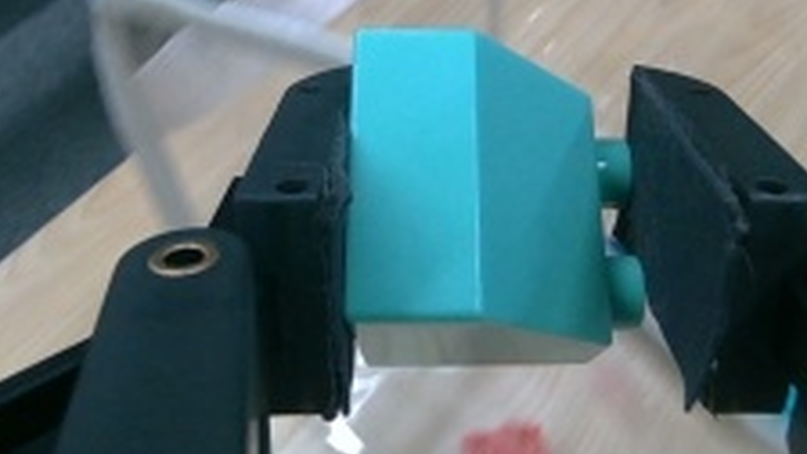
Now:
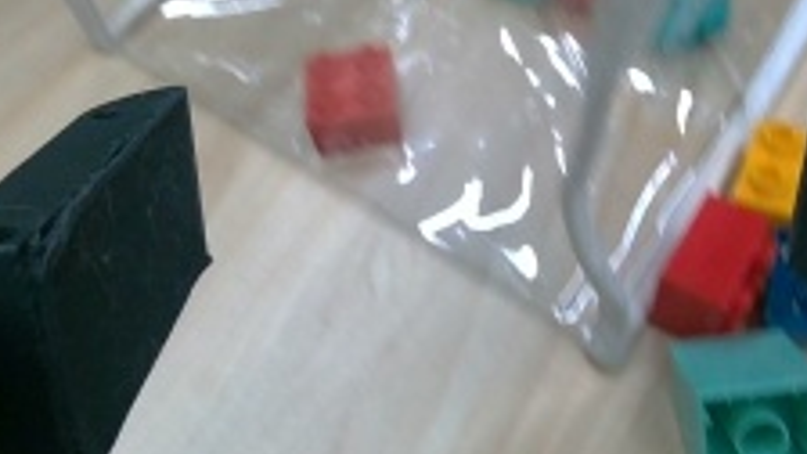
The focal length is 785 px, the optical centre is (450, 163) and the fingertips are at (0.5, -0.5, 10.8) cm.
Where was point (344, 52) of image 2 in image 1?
[499, 430]
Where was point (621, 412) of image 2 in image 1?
out of view
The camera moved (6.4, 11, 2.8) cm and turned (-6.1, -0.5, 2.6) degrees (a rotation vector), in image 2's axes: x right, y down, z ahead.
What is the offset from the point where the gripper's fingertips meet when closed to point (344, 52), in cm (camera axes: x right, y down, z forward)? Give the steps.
In image 1: (499, 430)
Lens distortion: small
Without the rotation = (499, 430) rotated by (6.1, 0.5, -2.6) degrees = (514, 337)
Shift in y = 337 - 52 = 285 px
Pixels from centre = 337 - 163 = 174 px
Depth = (focal length * move down - pixels from centre * move ahead) / shift = (785 * 11 - 174 * 2.8) / 285 = (8635 - 487.2) / 285 = 8147.8 / 285 = 28.6 cm
Right of the camera = (x - centre x) * depth / focal length = (344 - 450) * 28.6 / 785 = -3.9 cm
Down from the camera = (y - centre y) * depth / focal length = (52 - 163) * 28.6 / 785 = -4.0 cm
From the fingertips = (right, down, depth) - fingertips = (-3.9, -4.0, 28.6) - (0.5, -0.5, 10.8) = (-4.4, -3.5, 17.8) cm
If I closed now, would that point be between the fingertips? no
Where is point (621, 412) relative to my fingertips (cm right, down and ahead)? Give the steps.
In image 1: out of view, so can't triangulate
Depth ~ 22.0 cm
Right of the camera = (x - centre x) * depth / focal length = (621 - 450) * 22.0 / 785 = 4.8 cm
Down from the camera = (y - centre y) * depth / focal length = (412 - 163) * 22.0 / 785 = 7.0 cm
From the fingertips = (right, down, depth) - fingertips = (4.8, 7.0, 22.0) - (0.5, -0.5, 10.8) = (4.3, 7.5, 11.2) cm
If I closed now, would that point be between the fingertips? no
